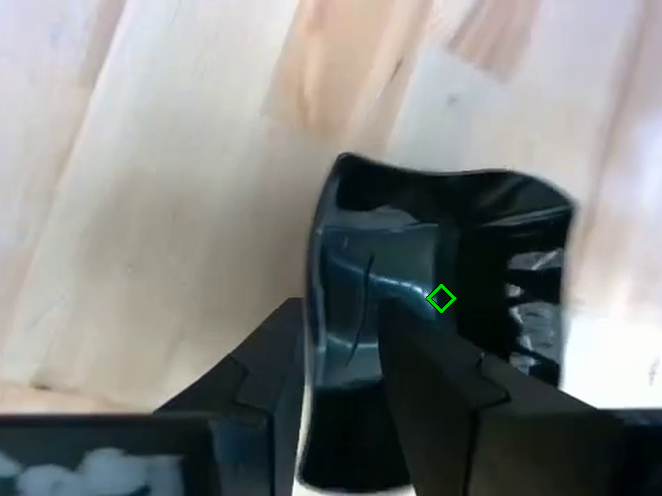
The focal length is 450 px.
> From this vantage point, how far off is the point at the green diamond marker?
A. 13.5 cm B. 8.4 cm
A
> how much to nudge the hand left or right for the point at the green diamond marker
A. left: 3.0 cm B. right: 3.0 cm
B
